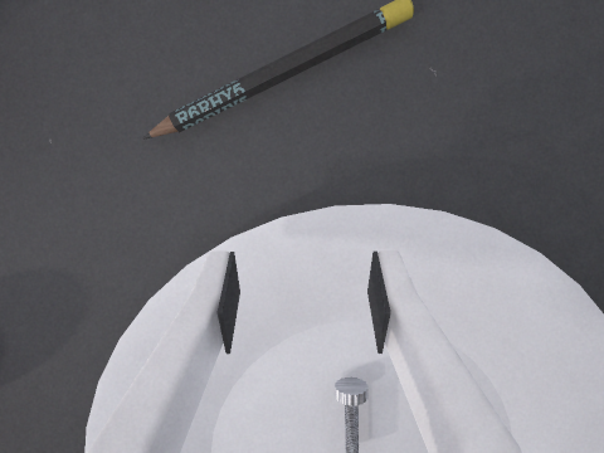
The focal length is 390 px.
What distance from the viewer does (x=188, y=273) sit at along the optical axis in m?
0.16

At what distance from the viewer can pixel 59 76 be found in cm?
16.2

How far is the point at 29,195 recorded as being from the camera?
169 millimetres

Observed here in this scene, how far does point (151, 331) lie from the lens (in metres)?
0.16

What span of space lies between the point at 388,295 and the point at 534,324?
0.10m

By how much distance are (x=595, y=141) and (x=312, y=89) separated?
0.396 feet

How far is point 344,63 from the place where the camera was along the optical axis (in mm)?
161

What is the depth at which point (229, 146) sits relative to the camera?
0.544ft

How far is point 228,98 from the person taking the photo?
15.5cm

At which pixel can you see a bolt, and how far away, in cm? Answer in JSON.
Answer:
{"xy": [351, 397], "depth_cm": 16.3}

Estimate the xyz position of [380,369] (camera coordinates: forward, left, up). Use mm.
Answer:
(176, -35, -64)

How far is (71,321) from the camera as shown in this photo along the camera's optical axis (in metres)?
0.18

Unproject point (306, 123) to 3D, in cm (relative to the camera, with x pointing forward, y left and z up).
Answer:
(16.5, -0.2, 4.3)

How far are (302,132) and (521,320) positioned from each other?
4.74 inches

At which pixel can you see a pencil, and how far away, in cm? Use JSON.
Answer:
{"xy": [285, 67], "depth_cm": 15.4}
